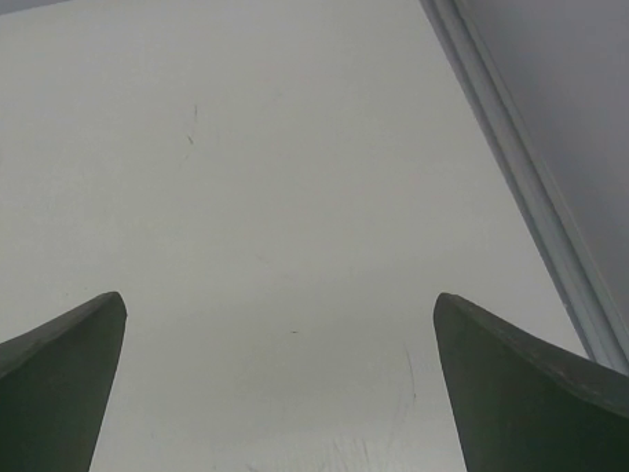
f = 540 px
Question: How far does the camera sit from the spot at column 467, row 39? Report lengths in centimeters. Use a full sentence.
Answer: The spot at column 467, row 39 sits 65.7 centimeters from the camera.

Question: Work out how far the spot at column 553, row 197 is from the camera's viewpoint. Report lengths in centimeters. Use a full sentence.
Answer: The spot at column 553, row 197 sits 52.8 centimeters from the camera.

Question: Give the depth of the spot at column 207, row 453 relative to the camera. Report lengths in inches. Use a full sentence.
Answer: Relative to the camera, the spot at column 207, row 453 sits at a depth of 15.7 inches.

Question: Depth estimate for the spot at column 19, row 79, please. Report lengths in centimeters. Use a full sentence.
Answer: From the viewpoint of this photo, the spot at column 19, row 79 is 62.8 centimeters away.

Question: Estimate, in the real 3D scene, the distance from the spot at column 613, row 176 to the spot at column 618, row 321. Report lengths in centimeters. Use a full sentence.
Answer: Between the spot at column 613, row 176 and the spot at column 618, row 321, the distance is 12.2 centimeters.

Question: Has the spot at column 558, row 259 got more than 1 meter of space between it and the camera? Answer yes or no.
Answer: No

